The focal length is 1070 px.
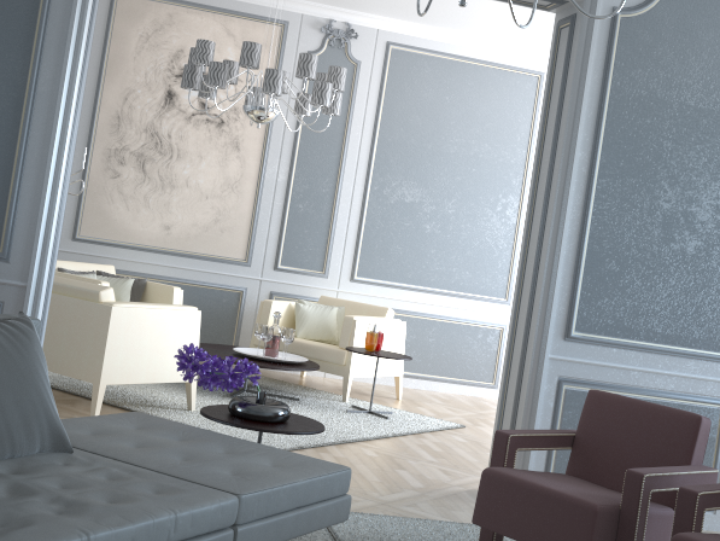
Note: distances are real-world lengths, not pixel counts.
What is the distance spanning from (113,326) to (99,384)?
0.28 m

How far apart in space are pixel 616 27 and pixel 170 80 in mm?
4042

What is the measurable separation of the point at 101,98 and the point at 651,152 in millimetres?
4380

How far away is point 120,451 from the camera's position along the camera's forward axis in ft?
9.30

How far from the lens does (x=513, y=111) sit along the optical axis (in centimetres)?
831

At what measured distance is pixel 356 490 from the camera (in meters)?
4.47

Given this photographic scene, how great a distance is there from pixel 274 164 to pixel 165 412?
2.85 meters

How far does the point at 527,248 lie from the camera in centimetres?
476

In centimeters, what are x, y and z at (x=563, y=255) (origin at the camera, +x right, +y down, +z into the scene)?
(87, -7, 455)

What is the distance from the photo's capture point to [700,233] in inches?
185

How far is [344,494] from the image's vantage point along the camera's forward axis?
309 centimetres

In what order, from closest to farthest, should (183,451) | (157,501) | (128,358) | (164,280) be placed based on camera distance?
(157,501), (183,451), (128,358), (164,280)

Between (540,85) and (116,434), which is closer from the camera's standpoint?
(116,434)

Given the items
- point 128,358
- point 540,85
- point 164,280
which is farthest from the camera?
point 540,85

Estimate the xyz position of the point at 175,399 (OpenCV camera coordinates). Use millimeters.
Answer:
(-1024, 711, 5976)

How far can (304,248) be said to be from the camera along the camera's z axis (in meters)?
8.00

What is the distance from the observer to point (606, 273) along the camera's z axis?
460 centimetres

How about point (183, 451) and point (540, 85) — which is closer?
point (183, 451)

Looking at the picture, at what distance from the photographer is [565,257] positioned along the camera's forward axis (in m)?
4.56

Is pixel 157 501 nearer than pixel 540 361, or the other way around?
pixel 157 501

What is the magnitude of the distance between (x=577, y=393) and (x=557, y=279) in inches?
19.5

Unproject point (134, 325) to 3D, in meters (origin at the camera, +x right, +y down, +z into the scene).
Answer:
(-1.11, 0.27, 5.27)

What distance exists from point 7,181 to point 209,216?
3.80m
